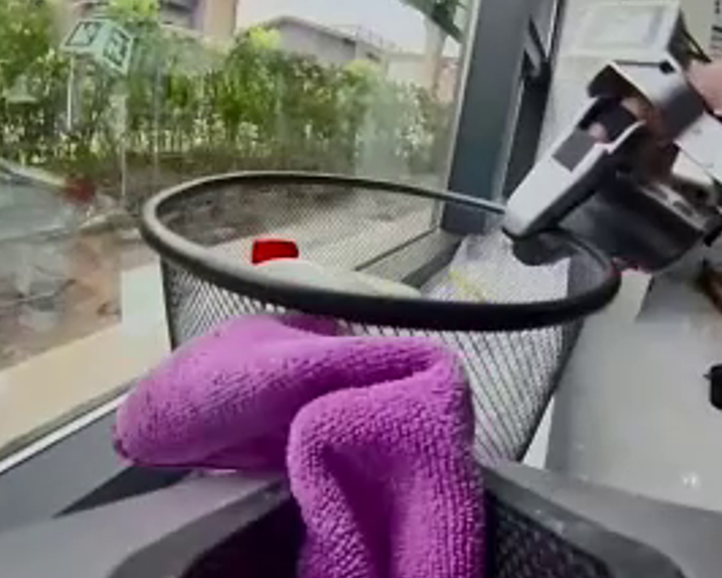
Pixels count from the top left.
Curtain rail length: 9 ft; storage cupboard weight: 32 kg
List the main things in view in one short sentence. There is a purple cloth held in a dark gripper, a black mesh basket with a red-tipped item inside, a grey and black device, and a window with greenery outside.
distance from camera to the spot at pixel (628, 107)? Somewhere near 208 millimeters.
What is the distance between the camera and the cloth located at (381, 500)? Roughly 90 millimeters from the viewpoint.
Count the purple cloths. One
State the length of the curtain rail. 9 ft
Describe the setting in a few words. Indoors, beside a large window
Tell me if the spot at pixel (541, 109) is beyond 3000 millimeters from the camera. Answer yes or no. No.
